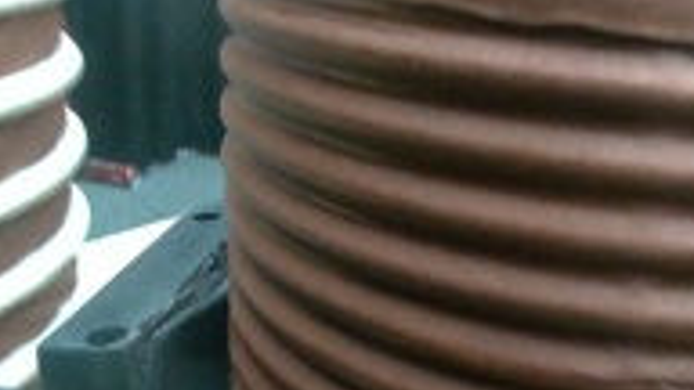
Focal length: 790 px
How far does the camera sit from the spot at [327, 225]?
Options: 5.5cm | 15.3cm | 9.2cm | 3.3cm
5.5cm
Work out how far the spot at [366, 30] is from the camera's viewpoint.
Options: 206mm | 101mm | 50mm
50mm
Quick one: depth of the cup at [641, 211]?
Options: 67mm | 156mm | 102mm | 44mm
44mm
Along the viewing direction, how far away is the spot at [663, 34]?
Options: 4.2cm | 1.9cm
4.2cm
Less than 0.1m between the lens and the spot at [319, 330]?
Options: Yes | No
Yes
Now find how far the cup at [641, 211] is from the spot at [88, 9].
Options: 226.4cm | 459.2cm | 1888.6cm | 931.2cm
226.4cm
